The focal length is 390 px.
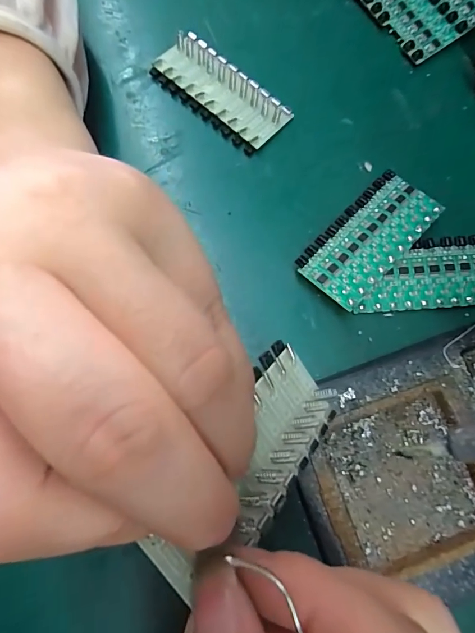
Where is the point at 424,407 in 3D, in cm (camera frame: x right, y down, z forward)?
(8.8, 4.3, 18.4)

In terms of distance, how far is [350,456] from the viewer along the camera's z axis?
178 millimetres

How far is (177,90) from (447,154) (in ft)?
0.52

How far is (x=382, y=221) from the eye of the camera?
200 millimetres

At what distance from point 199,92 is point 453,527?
0.25 meters

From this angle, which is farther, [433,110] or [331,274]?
[433,110]

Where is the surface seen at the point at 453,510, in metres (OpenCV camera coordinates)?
(0.096, 0.087, 0.174)

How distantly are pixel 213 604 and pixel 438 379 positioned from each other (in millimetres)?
138

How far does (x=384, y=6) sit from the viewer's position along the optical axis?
0.24 metres

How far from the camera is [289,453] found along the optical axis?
0.425 feet

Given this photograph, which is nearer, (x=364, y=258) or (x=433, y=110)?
(x=364, y=258)

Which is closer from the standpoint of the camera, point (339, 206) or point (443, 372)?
point (443, 372)

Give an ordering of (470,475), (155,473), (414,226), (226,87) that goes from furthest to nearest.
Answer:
1. (226,87)
2. (414,226)
3. (470,475)
4. (155,473)

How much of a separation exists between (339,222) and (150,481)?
0.17 m

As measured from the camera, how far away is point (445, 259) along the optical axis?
0.20m

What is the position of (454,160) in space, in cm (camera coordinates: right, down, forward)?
(12.4, -8.9, 22.3)

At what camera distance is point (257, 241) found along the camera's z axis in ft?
0.67

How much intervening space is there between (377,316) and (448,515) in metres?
0.10

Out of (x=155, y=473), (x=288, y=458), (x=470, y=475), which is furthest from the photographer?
(x=470, y=475)

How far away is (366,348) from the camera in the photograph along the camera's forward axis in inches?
7.63

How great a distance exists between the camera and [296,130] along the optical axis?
222 mm

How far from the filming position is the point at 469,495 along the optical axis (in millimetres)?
175

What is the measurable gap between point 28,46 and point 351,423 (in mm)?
197
